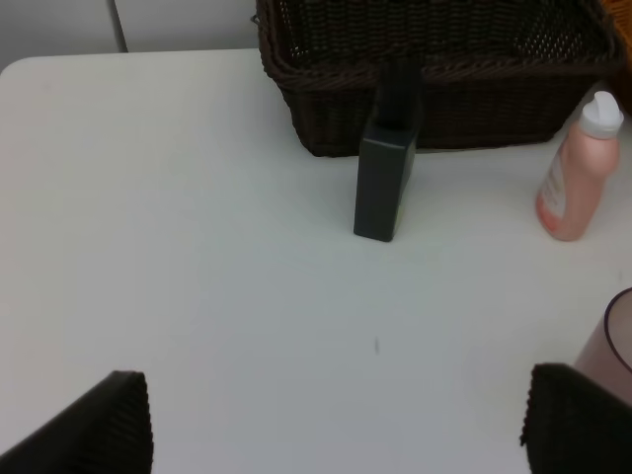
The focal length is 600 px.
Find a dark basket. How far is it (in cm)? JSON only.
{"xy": [510, 64], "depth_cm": 47.2}
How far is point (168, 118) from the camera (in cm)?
58.3
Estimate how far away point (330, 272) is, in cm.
46.5
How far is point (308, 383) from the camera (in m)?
0.404
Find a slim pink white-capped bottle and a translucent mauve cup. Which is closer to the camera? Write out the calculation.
Slim pink white-capped bottle: pixel (587, 158), depth ~ 42.5 cm
Translucent mauve cup: pixel (604, 360), depth ~ 32.9 cm
Comparison: 32.9 < 42.5
Answer: translucent mauve cup
